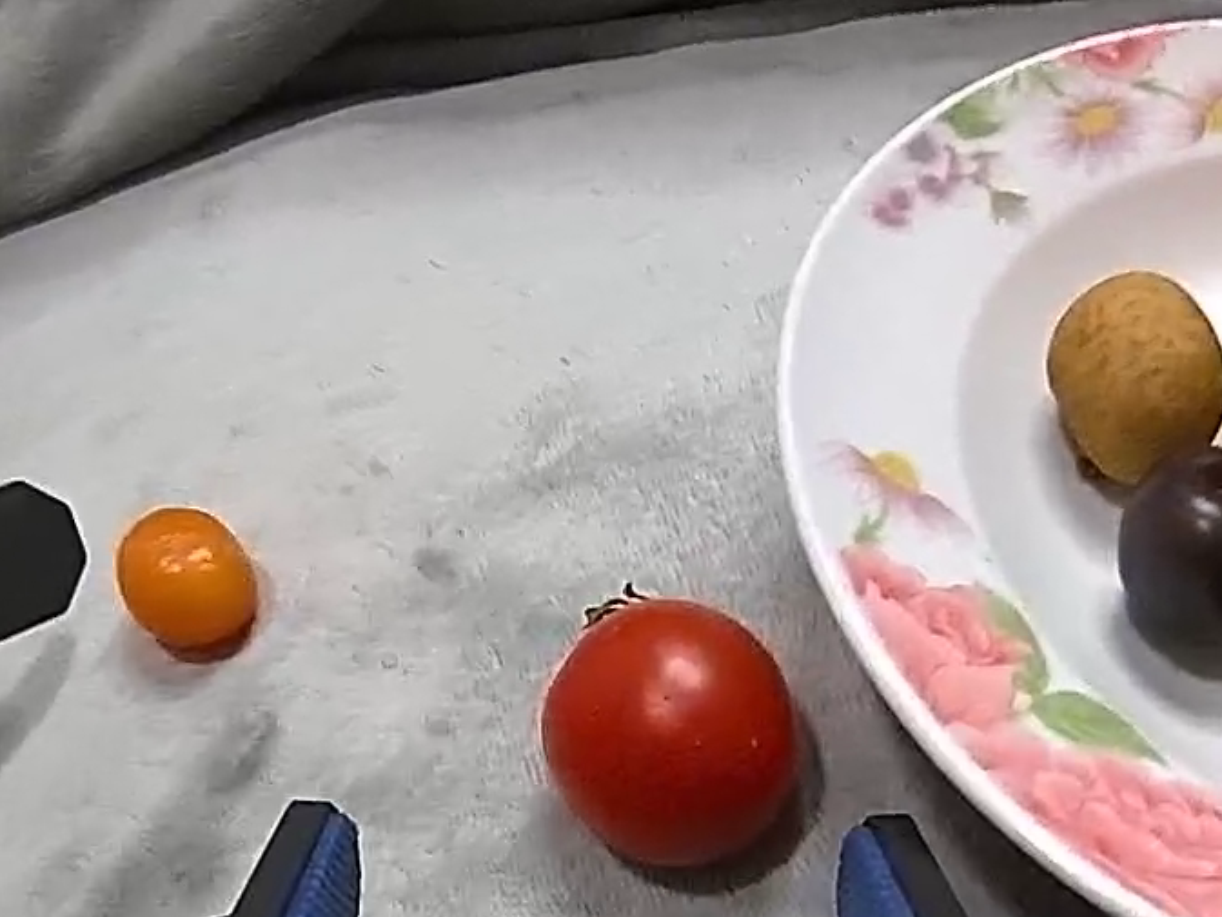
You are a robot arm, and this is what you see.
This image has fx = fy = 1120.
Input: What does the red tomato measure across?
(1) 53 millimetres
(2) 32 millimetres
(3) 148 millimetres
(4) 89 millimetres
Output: 2
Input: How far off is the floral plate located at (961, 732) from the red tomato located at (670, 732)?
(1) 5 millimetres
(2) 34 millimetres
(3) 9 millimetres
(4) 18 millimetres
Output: 2
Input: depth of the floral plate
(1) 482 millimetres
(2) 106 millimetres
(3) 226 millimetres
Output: 2
